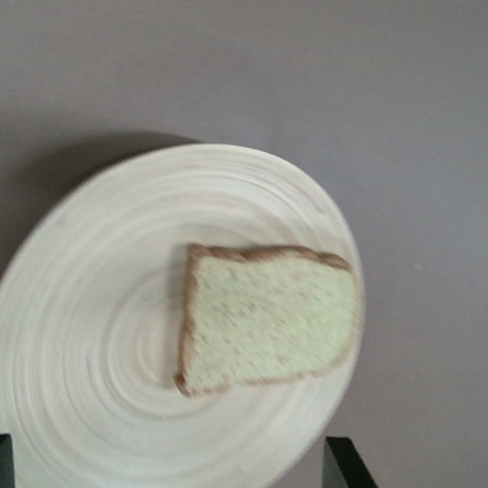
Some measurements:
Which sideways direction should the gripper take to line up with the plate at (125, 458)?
Left
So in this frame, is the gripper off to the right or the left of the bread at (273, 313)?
Left
